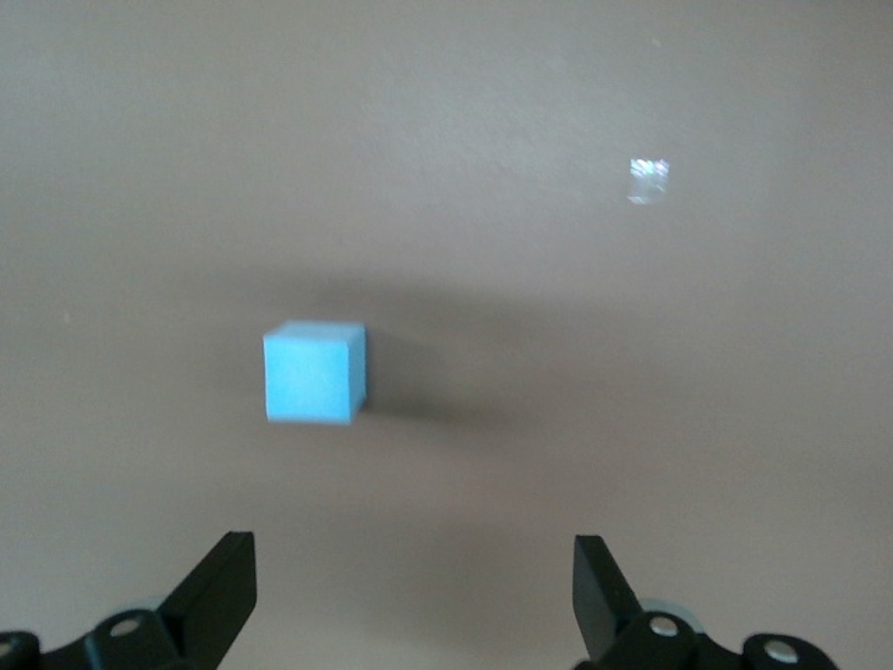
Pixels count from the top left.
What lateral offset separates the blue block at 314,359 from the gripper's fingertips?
84 millimeters left
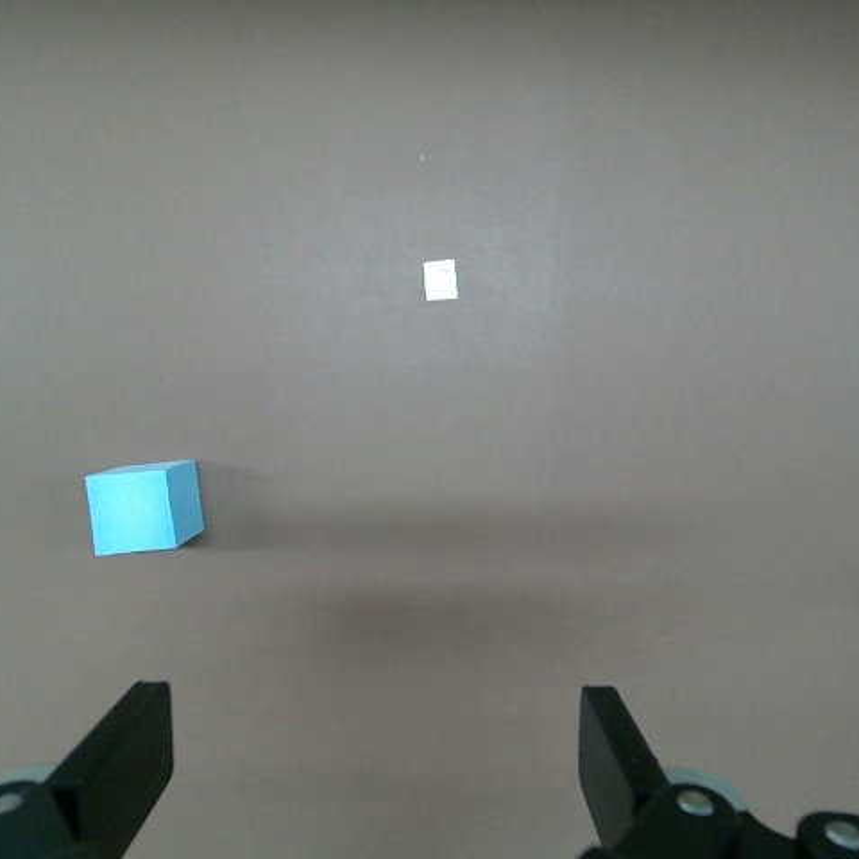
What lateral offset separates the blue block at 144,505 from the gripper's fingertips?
190 millimeters left
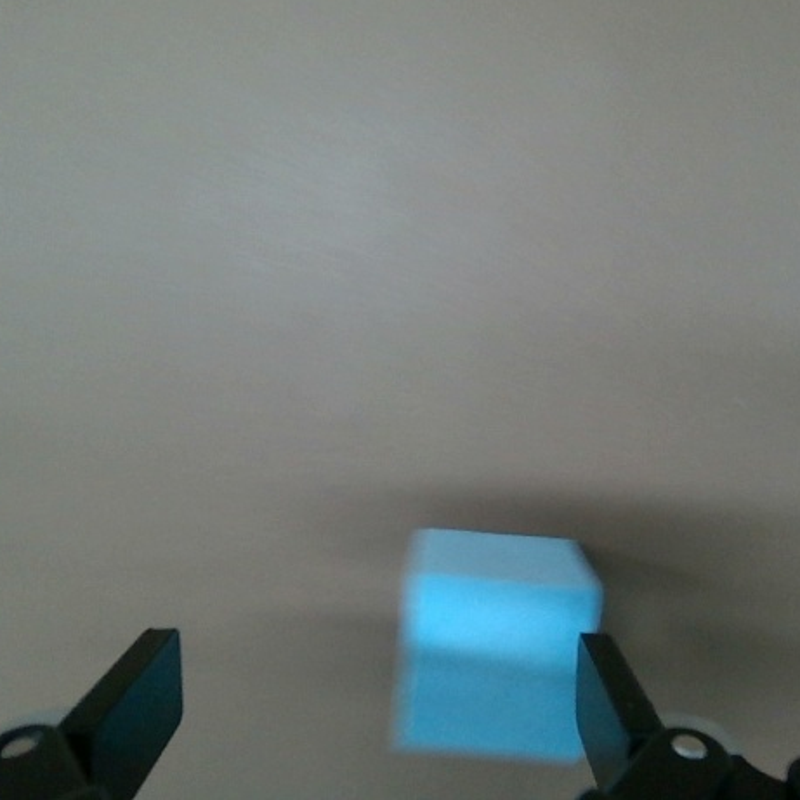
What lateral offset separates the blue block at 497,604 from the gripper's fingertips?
31 millimeters right
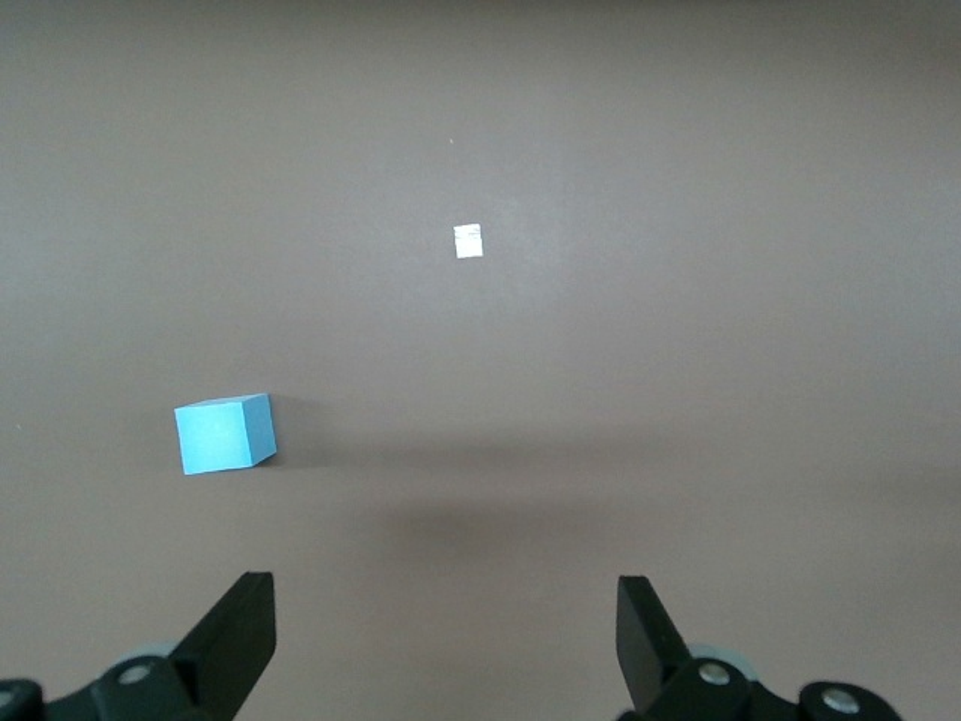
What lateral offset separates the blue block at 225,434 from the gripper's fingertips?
214 millimeters left
